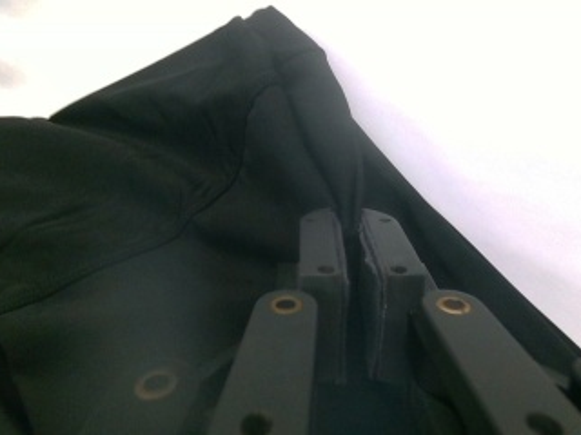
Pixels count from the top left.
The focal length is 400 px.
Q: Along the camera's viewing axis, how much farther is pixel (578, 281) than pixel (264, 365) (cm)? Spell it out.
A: Eight centimetres
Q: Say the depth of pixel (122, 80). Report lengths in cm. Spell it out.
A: Twenty-one centimetres
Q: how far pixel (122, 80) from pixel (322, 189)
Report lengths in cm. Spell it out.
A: Thirteen centimetres
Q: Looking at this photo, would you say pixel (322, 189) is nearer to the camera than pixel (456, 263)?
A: No
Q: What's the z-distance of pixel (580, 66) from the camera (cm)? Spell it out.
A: Nineteen centimetres
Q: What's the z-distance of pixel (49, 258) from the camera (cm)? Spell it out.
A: Seventeen centimetres
